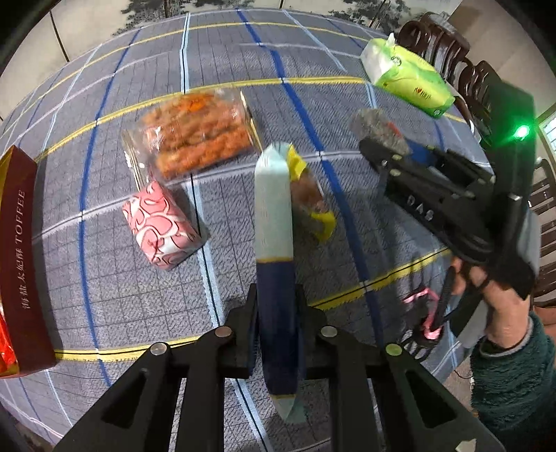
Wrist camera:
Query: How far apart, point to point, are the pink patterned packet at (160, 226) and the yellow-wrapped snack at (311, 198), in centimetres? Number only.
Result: 9
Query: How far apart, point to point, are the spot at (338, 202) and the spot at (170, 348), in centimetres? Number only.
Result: 15
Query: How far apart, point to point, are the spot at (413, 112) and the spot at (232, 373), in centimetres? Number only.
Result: 32
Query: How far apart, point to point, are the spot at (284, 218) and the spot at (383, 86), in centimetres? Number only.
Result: 27
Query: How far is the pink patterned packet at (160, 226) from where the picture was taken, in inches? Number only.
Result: 4
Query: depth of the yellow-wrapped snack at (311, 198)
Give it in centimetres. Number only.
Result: 13
